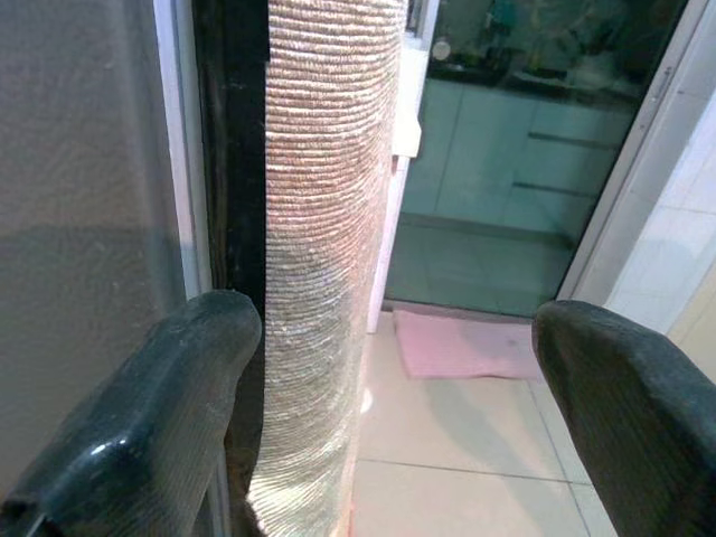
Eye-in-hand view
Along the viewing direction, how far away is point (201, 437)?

7.2 centimeters

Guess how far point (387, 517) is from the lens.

95.7 centimeters

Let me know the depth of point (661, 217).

113.3 centimeters

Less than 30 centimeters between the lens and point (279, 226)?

yes

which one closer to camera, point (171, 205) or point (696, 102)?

point (171, 205)

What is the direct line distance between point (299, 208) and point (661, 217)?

129.2 centimeters

